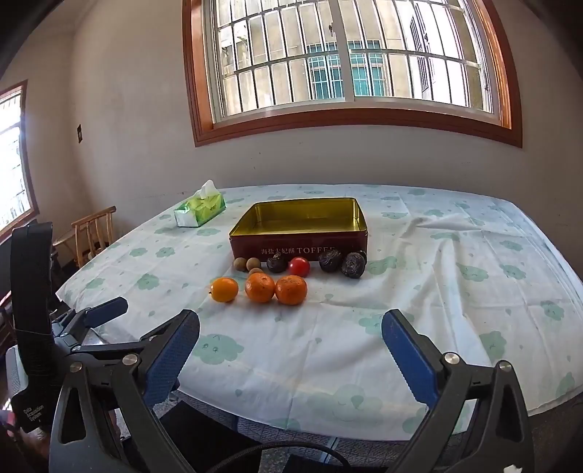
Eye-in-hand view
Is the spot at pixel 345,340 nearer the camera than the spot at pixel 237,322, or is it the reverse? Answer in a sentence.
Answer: That would be the spot at pixel 345,340.
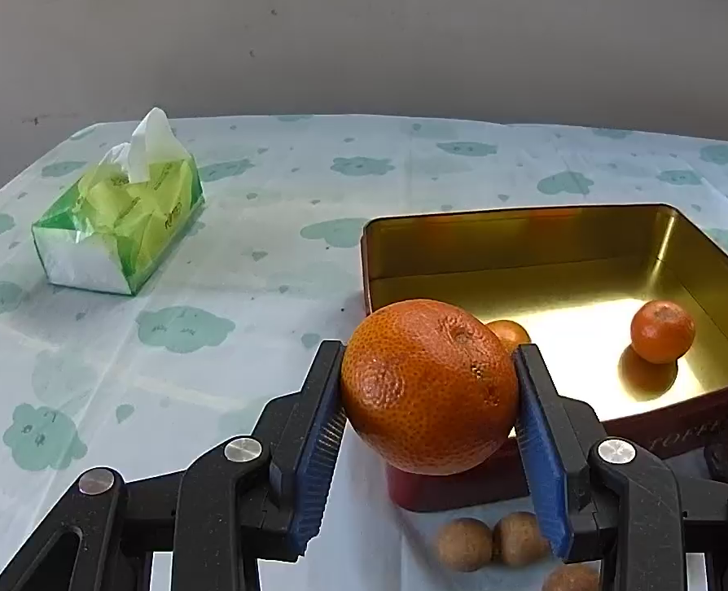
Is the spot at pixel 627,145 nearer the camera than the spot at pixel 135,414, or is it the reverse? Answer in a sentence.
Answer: That would be the spot at pixel 135,414.
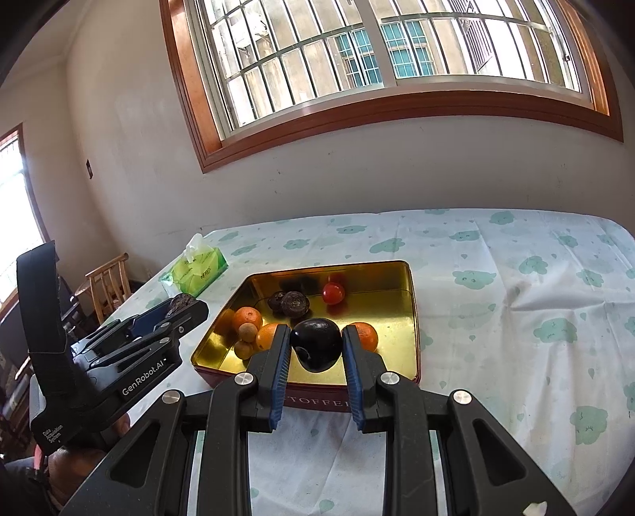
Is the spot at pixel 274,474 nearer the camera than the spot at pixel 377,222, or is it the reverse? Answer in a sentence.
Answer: That would be the spot at pixel 274,474.
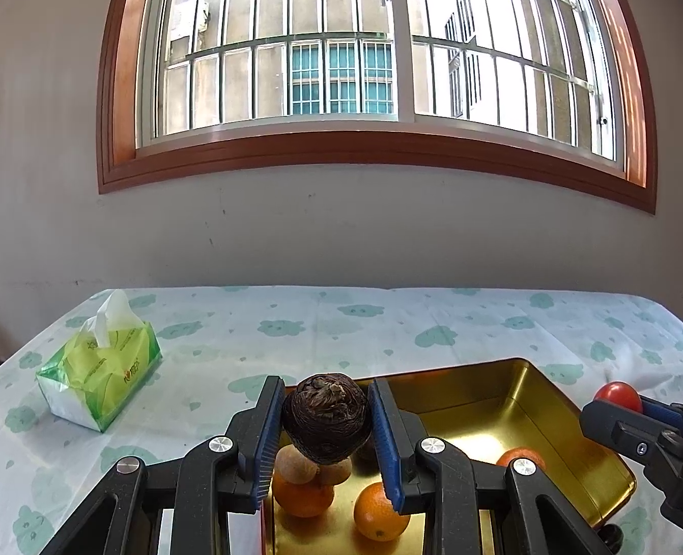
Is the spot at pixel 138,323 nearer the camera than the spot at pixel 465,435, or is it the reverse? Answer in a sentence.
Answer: That would be the spot at pixel 465,435.
